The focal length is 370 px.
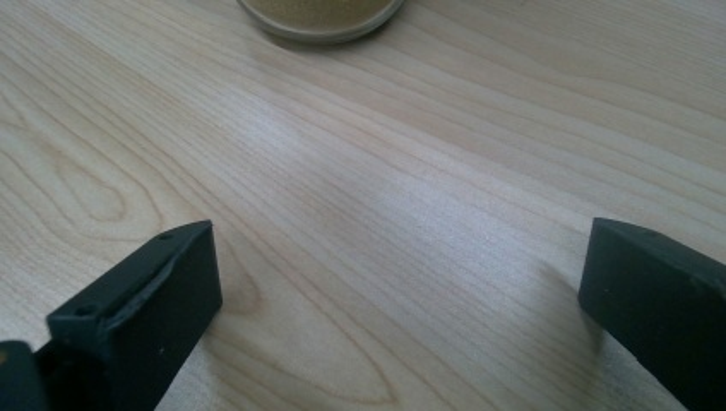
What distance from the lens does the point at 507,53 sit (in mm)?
168

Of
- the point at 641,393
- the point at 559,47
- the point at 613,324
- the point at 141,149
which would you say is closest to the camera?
the point at 613,324

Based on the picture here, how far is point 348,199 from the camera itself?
5.32 inches

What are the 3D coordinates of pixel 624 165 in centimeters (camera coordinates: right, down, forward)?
(10.1, -1.6, 14.2)

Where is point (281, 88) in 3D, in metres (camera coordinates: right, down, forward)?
(-0.034, -0.051, 0.159)

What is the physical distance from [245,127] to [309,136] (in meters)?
0.026

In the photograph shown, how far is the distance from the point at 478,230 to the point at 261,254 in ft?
0.248

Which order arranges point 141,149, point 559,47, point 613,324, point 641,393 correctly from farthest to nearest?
point 559,47, point 141,149, point 641,393, point 613,324

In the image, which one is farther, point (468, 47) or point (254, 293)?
point (468, 47)

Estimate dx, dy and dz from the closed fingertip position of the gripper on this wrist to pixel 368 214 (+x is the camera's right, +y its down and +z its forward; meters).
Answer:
(-0.006, -0.005, 0.020)

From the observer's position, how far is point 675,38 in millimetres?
172

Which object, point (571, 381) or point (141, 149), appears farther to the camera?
point (141, 149)

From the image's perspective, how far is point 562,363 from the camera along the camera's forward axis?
0.364ft

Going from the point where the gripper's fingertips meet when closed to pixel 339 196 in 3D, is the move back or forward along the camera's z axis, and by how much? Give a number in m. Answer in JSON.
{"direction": "forward", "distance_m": 0.023}

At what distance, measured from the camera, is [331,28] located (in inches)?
6.27

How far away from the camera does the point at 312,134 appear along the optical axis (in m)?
0.148

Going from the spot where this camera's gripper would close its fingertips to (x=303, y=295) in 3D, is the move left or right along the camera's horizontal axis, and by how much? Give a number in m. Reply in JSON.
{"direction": "left", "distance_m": 0.028}

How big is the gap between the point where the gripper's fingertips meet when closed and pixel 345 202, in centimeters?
2.8

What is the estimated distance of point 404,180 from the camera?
139mm

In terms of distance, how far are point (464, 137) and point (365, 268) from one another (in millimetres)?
66

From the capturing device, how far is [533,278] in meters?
0.123

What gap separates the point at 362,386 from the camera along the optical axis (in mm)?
108

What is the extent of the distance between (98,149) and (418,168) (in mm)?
125

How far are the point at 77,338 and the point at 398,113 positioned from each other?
12.7cm

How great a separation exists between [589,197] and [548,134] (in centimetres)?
3.0

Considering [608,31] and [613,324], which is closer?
[613,324]

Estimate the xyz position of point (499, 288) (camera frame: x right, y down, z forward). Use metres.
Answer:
(0.045, 0.027, 0.121)
